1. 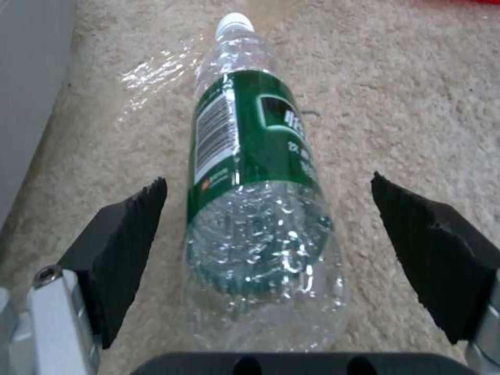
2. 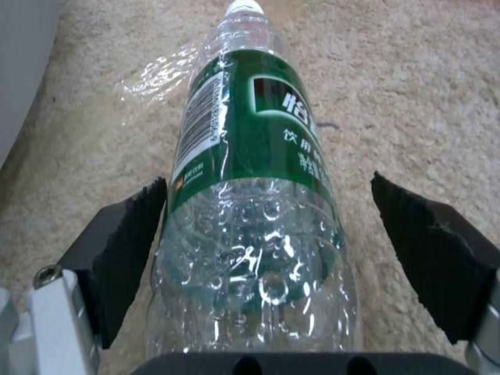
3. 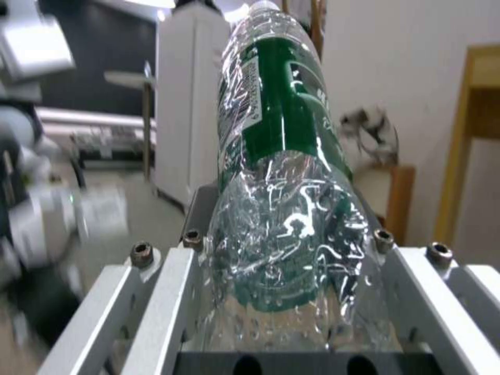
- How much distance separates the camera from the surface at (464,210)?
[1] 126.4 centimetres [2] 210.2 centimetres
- 1
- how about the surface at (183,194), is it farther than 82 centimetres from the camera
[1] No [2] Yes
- 2
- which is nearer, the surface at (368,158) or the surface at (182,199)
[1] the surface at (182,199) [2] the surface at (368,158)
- 2
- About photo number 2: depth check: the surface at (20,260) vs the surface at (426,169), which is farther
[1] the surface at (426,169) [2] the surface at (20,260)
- 1
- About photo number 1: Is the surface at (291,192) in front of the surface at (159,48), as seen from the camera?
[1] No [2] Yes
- 2
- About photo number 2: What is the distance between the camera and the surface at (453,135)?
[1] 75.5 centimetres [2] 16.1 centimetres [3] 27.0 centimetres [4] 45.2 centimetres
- 2
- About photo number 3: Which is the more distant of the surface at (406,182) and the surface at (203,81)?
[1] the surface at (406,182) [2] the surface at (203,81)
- 2
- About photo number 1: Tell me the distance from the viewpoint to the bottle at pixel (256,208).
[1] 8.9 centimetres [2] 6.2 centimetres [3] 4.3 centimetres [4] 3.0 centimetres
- 1
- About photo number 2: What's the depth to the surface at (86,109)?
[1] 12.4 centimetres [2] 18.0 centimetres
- 2
